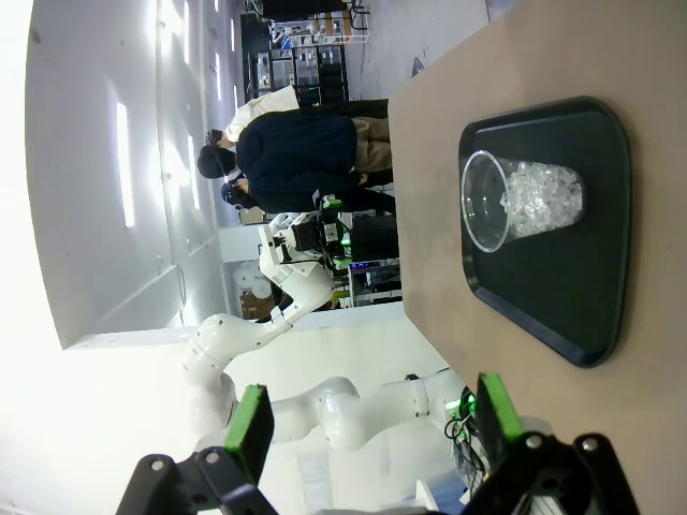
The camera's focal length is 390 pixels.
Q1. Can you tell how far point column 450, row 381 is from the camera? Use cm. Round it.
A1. 89 cm

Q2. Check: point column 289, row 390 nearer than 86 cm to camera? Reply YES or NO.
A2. NO

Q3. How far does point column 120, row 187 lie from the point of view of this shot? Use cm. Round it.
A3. 290 cm

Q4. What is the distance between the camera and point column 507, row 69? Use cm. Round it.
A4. 41 cm

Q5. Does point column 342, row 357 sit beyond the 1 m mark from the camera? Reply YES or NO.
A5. YES

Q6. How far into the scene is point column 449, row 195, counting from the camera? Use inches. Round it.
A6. 26 in

